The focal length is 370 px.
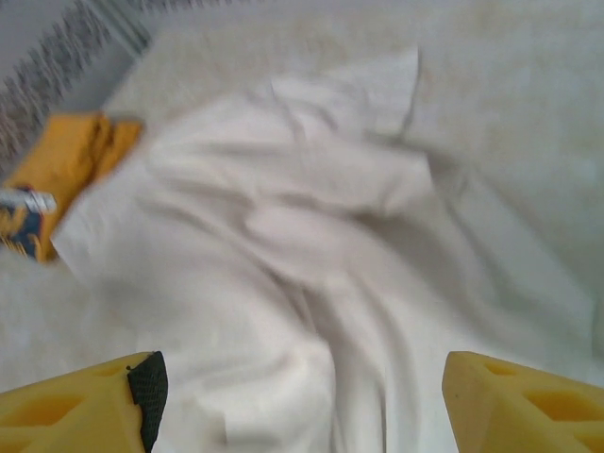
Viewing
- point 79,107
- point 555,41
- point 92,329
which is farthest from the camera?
point 79,107

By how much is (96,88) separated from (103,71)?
34mm

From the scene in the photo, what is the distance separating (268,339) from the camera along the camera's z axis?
0.282 m

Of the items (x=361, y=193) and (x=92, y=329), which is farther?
(x=92, y=329)

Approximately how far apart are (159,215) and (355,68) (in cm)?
27.1

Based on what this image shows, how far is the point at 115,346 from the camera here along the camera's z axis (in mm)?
366

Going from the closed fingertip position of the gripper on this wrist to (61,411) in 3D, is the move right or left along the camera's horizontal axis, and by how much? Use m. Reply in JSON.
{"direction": "left", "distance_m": 0.048}

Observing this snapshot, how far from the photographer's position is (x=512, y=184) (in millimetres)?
292

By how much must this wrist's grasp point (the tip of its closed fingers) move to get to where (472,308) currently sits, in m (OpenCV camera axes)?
(0.120, 0.020, 0.169)

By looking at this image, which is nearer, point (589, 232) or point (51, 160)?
point (589, 232)

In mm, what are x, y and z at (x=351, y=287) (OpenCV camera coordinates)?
(40, 46, 302)

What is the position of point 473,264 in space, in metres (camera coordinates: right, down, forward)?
(0.127, 0.025, 0.275)

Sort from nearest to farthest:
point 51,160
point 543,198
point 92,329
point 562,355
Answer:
point 562,355 → point 543,198 → point 92,329 → point 51,160

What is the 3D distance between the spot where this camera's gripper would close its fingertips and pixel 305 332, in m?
0.182

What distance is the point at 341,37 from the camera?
0.461m

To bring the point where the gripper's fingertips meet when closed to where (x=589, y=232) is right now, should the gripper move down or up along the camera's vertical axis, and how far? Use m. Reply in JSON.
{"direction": "up", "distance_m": 0.034}

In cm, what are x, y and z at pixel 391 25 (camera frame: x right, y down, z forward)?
(10.5, -24.2, 43.6)

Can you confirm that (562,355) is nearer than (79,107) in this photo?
Yes

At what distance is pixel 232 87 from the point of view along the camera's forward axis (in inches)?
19.68

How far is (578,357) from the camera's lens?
8.90 inches

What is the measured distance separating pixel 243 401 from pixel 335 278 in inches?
4.78

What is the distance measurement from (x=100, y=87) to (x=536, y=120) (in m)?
0.689

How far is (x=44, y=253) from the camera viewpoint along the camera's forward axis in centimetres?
45.5

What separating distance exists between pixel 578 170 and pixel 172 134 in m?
0.444

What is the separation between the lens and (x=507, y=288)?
25.9cm

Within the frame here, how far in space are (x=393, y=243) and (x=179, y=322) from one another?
0.199m

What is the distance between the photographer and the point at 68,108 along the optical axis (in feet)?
2.069
